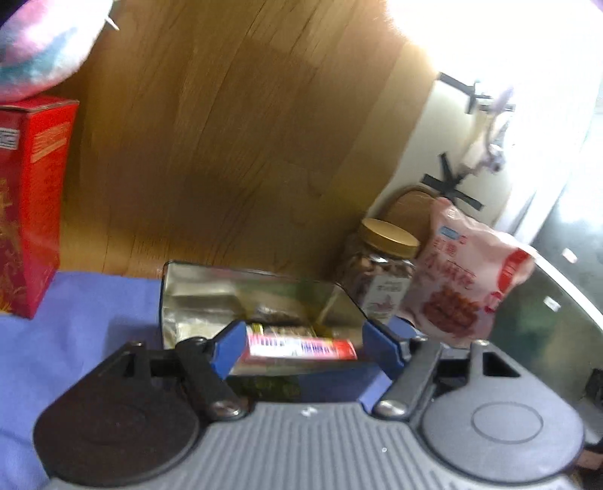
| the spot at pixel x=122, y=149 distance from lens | 23.8 cm |
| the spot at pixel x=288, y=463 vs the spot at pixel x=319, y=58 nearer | the spot at pixel x=288, y=463 |
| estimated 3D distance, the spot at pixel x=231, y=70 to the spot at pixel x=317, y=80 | 9.5 cm |
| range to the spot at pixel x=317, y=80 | 26.7 cm |
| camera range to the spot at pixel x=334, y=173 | 35.3 cm |
